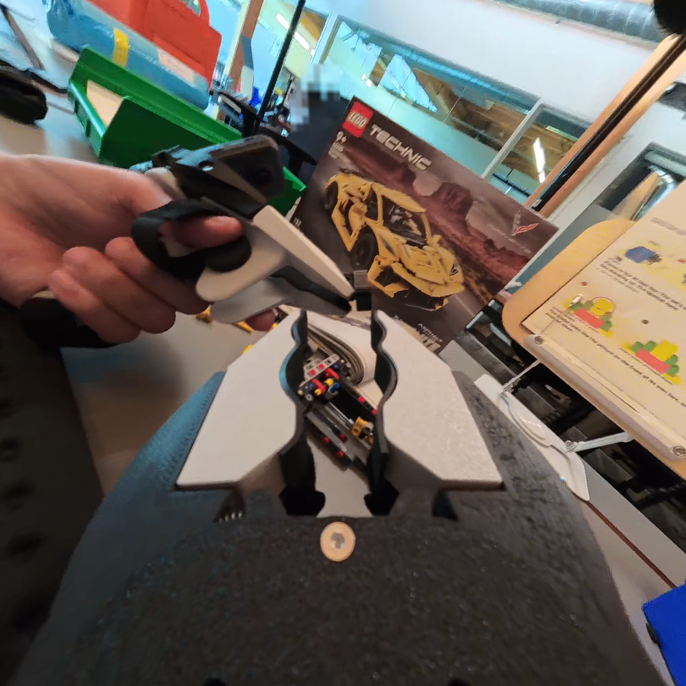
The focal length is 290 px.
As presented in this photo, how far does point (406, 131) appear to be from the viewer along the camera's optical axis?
447 millimetres

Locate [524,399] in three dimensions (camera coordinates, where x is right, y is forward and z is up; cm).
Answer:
(157.4, 249.9, -48.9)

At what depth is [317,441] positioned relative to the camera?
0.781 feet

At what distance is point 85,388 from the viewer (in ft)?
0.566

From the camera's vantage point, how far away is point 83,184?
148 millimetres

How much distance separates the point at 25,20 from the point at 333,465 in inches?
52.22

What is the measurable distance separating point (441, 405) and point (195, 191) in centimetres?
16.6

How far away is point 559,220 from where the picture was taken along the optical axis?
302.7 cm

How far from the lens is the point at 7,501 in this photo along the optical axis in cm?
10.8

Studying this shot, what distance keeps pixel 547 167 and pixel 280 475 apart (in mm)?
4887

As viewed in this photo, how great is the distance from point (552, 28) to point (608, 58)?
2.236 feet

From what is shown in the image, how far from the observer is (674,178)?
3.145m

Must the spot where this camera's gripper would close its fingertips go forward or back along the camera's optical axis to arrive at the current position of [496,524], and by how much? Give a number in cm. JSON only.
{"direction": "back", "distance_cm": 9.7}

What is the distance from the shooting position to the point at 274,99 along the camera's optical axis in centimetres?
378.9

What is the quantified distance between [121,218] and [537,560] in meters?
0.219

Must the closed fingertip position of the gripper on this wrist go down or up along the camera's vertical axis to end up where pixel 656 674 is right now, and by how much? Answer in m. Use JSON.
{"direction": "down", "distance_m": 0.061}

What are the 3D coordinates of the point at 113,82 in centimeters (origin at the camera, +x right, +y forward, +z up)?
(-35.0, 43.8, 39.7)

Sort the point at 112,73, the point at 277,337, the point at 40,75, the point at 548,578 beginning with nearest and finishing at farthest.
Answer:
the point at 548,578, the point at 277,337, the point at 112,73, the point at 40,75

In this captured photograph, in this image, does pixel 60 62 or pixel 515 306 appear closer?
pixel 515 306

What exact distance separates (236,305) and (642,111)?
3047 mm

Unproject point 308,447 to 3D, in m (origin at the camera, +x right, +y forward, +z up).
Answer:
(-0.027, 0.227, -0.083)

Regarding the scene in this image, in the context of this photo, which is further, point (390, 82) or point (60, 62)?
point (390, 82)

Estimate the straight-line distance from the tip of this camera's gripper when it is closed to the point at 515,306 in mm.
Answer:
410

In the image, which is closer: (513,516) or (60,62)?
(513,516)

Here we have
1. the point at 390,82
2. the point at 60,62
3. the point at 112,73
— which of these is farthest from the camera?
the point at 390,82

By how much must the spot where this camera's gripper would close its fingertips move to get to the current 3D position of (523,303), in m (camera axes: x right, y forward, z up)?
(0.284, 0.300, 0.047)

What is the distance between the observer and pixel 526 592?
1.72 inches
